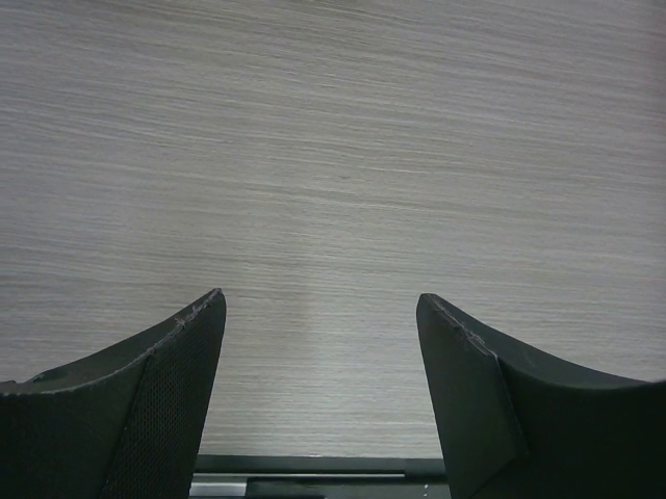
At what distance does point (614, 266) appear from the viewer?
0.408m

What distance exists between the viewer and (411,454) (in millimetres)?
352

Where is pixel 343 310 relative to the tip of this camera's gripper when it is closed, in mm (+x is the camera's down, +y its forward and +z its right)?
(33, 211, 12)

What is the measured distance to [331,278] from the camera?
14.26 inches

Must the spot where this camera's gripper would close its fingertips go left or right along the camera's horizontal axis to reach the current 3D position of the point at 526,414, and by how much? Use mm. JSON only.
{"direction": "right", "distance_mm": 38}

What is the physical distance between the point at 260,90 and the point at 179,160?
0.099 metres

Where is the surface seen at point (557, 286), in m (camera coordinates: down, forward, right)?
(0.034, 0.395, 0.218)

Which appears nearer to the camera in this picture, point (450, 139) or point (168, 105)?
point (168, 105)

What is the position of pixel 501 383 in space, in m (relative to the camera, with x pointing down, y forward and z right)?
(0.027, 0.082, 0.034)

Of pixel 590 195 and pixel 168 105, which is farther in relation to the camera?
pixel 590 195

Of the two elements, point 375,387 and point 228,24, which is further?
point 228,24

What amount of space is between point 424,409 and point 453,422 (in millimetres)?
268

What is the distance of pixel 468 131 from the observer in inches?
15.93

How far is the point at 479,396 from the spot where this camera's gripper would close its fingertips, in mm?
69

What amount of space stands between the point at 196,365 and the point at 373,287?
0.862 feet

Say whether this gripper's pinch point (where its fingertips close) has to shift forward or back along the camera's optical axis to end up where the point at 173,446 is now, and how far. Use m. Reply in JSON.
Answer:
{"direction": "back", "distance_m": 0.052}

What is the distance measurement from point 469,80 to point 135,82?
12.59 inches

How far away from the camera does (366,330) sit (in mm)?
361

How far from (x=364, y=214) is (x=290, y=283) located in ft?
0.302

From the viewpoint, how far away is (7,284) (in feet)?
1.054

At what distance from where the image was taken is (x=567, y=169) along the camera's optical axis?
0.416m

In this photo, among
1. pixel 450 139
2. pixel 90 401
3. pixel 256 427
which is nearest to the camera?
pixel 90 401

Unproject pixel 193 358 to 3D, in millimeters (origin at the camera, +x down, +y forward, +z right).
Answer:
(29, 112, -39)

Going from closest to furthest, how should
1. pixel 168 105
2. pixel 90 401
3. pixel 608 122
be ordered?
pixel 90 401, pixel 168 105, pixel 608 122

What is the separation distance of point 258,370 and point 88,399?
0.290m

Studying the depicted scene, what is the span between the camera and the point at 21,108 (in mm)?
342

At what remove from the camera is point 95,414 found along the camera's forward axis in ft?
0.212
